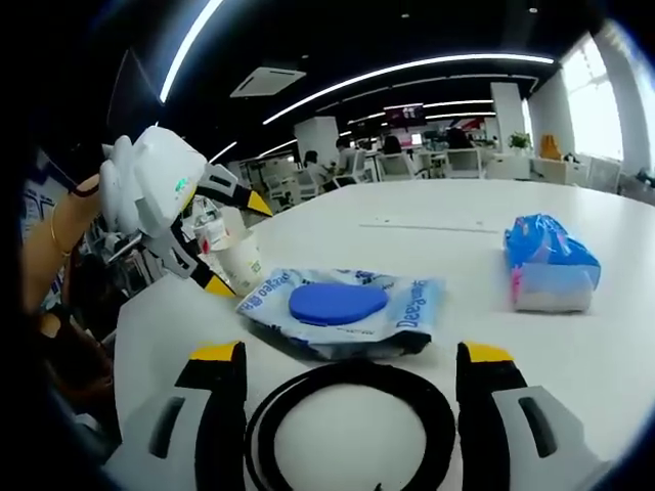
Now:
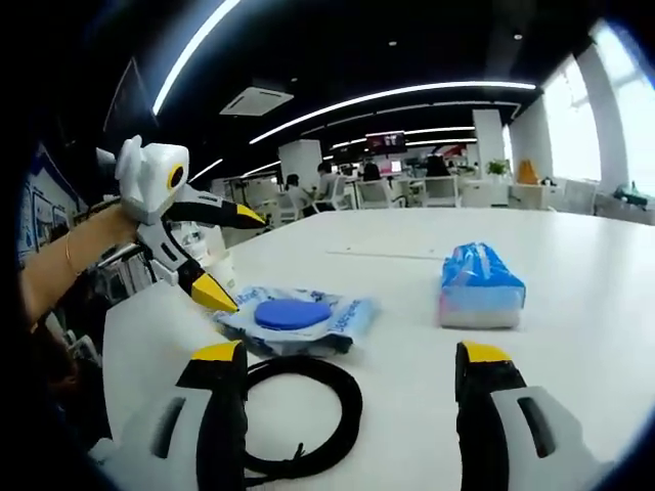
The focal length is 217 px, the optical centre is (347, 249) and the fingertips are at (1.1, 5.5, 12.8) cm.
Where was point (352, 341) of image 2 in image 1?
[430, 338]
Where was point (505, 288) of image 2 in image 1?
[584, 267]
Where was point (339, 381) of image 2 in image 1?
[414, 390]
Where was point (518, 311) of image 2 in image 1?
[591, 293]
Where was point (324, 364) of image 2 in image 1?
[394, 370]
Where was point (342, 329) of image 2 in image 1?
[415, 324]
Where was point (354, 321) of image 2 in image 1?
[426, 311]
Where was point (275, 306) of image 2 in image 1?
[315, 293]
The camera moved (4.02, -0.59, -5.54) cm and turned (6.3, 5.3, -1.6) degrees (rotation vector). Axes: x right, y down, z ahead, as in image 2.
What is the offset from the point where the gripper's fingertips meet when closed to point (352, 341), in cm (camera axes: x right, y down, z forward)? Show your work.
Match in image 1: (430, 338)
Lens distortion: too large to triangulate
Estimated depth ~ 19.4 cm
Right of the camera ~ 0.5 cm
Down from the camera ~ 8.8 cm
Offset = (right, down, depth) - fingertips = (0.5, 8.8, 19.4) - (1.1, 5.5, 12.8) = (-0.6, 3.3, 6.6) cm
Would the fingertips close on that exact spot? no
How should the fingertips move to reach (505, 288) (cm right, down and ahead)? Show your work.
Match in image 1: (584, 267)
Lens distortion: too large to triangulate
Estimated depth ~ 18.0 cm
Right of the camera ~ 16.5 cm
Down from the camera ~ 4.1 cm
Offset = (right, down, depth) - fingertips = (16.5, 4.1, 18.0) - (1.1, 5.5, 12.8) = (15.4, -1.4, 5.2) cm
Would the fingertips close on that exact spot? no
